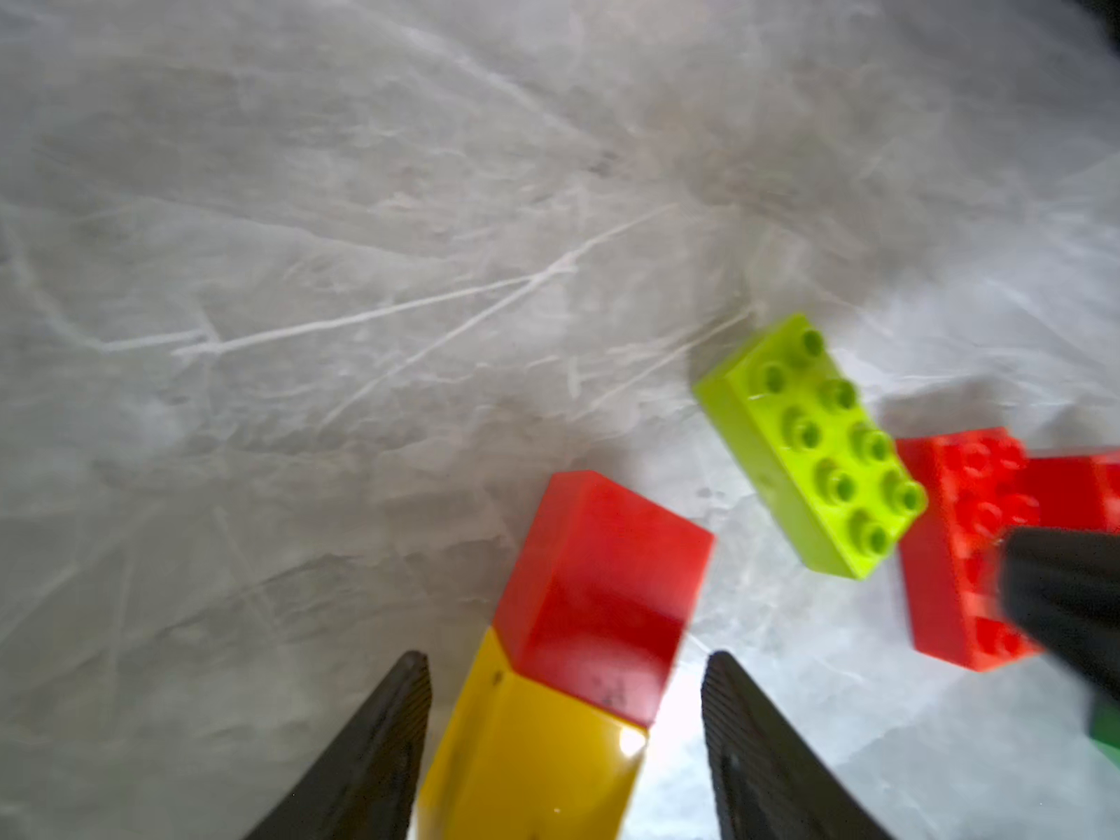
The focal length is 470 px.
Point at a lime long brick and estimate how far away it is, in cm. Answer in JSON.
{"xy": [841, 494], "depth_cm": 12.6}
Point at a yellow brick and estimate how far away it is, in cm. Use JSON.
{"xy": [533, 771], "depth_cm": 8.5}
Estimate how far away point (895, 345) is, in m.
0.17
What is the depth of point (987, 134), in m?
0.19
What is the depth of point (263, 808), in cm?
10.0
